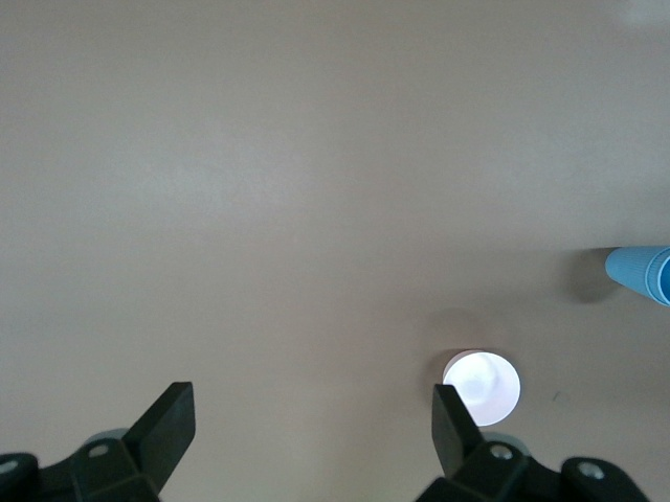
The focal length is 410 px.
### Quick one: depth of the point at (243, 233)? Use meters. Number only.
0.635

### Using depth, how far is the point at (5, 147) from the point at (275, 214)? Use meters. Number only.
0.435

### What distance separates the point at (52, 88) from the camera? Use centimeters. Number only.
61.4

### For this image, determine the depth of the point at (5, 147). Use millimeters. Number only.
628

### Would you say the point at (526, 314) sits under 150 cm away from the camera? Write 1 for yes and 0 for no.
1

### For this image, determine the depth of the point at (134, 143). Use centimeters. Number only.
62.2

